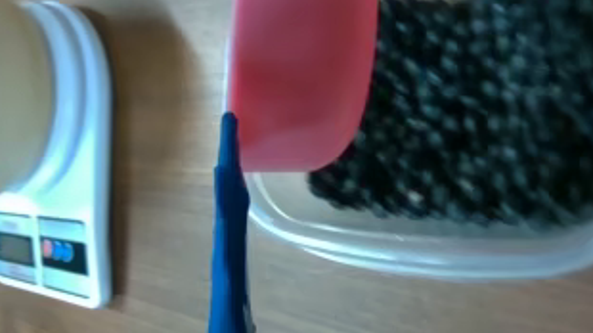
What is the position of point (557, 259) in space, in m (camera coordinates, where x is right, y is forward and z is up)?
(0.074, 0.184, -0.027)

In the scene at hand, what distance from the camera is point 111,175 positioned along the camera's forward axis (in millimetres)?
431

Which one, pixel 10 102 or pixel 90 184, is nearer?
pixel 10 102

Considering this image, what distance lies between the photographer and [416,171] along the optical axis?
25.3 centimetres

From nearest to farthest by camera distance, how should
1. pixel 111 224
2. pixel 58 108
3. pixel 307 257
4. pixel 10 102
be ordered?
pixel 307 257, pixel 10 102, pixel 58 108, pixel 111 224

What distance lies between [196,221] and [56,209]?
123 millimetres

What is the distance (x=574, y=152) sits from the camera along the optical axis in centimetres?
21.3

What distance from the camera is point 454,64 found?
24.0 centimetres

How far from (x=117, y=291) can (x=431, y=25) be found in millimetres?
290

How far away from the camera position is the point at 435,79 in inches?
9.64

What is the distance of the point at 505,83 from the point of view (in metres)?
0.229

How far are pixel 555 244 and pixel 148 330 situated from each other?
0.292m

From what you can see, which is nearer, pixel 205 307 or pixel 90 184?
pixel 205 307

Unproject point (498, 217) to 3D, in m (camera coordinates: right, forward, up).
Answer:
(0.072, 0.229, -0.018)

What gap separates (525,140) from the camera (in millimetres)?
224

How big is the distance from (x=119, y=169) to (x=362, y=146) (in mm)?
221

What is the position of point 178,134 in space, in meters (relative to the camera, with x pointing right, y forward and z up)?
(-0.075, 0.391, 0.020)

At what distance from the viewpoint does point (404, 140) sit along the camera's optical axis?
0.838 ft

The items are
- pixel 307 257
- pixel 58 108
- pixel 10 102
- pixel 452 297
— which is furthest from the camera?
pixel 58 108

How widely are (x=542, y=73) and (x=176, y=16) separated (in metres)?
0.245

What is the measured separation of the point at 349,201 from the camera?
0.268m

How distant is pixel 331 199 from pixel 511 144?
0.254ft

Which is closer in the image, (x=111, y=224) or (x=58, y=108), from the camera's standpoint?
(x=58, y=108)
